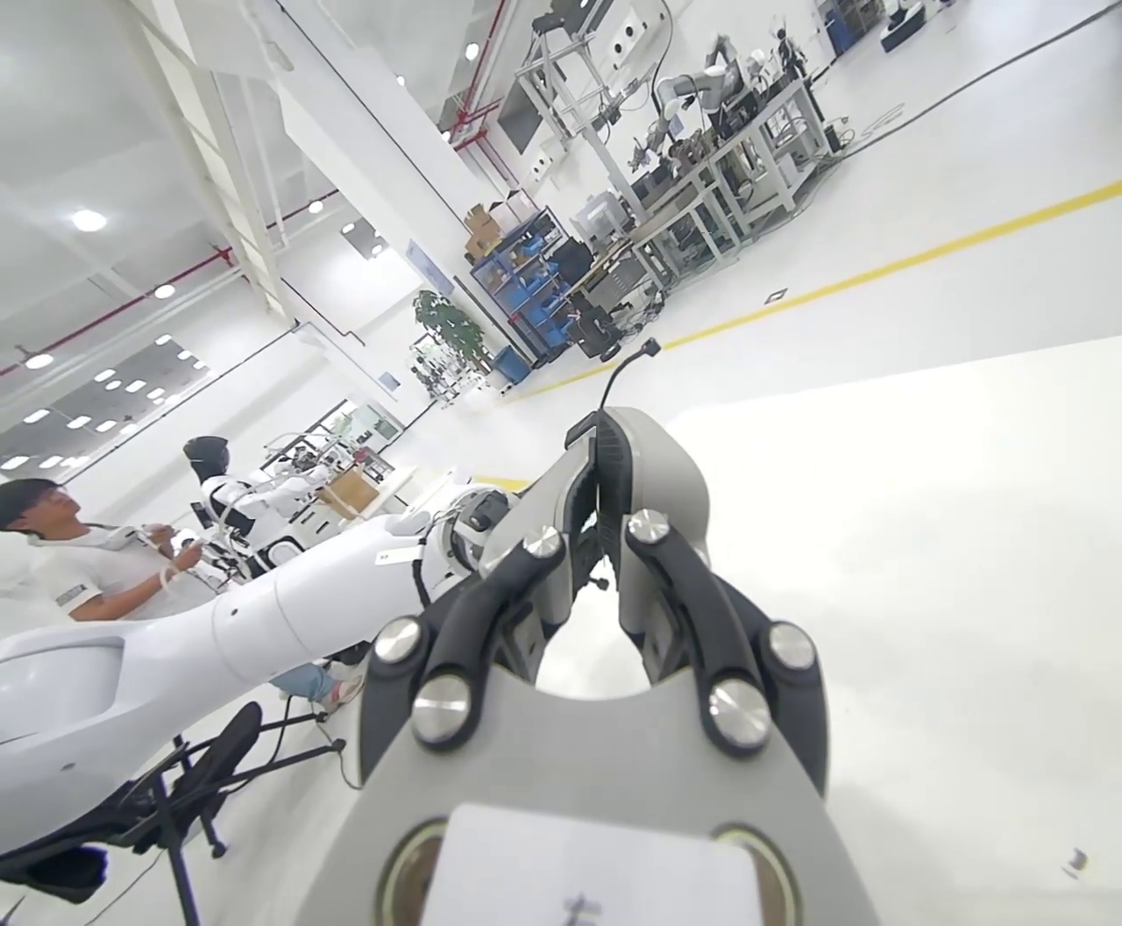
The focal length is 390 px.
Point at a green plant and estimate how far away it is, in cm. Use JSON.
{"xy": [442, 316], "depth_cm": 548.5}
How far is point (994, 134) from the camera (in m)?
2.181
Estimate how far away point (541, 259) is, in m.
4.639
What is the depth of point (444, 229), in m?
4.814
